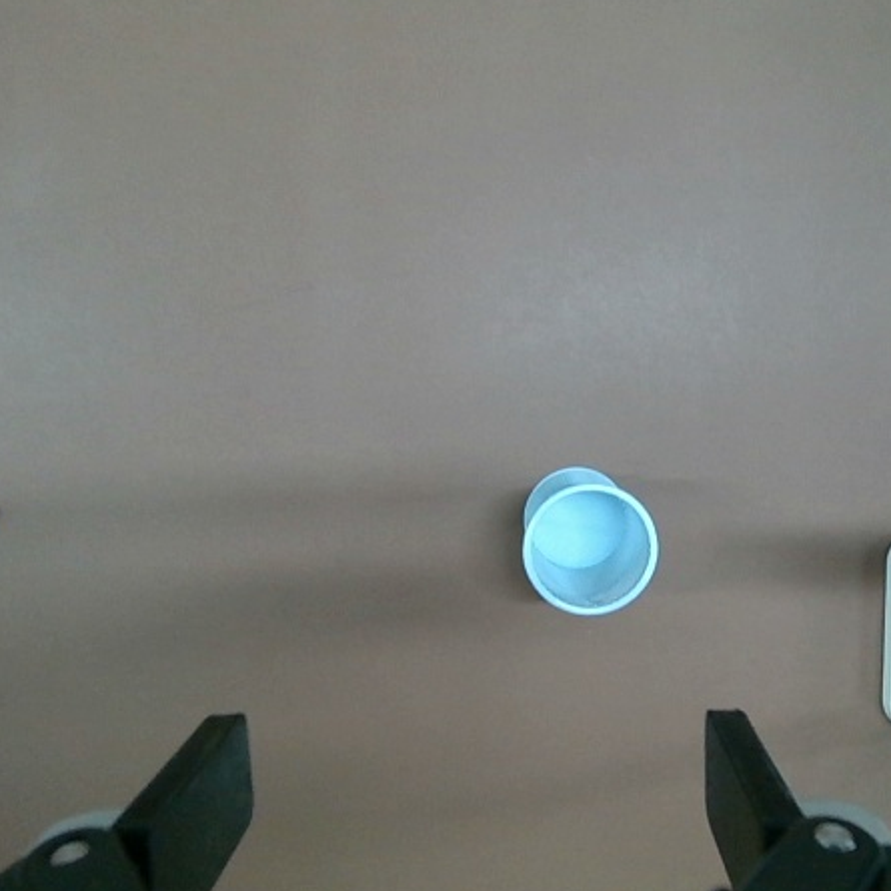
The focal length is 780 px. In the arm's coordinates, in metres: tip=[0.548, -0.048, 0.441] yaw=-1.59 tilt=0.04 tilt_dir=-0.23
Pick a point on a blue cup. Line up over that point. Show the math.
Blue cup: pixel (589, 541)
Where the gripper would land: (505, 474)
Gap right in the image ~ 0.064 m
Gap up in the image ~ -0.051 m
Image right, in the arm's axes = (cos(yaw), sin(yaw)) = (cos(-1.59), sin(-1.59)) = (-0.019, -1.000)
Image up, in the arm's axes = (-sin(yaw), cos(yaw)) = (1.000, -0.019)
Move = gap right * image right + gap up * image up = 0.064 * (-0.019, -1.000) + (-0.051) * (1.000, -0.019) = (-0.052, -0.063) m
Target = tip + move = (0.548, -0.048) + (-0.052, -0.063) = (0.496, -0.111) m
Distance to move = sqrt((-0.052)**2 + (-0.063)**2) = 0.082 m
Lined up already (within 0.02 m)? 0.082 >= 0.02, so no
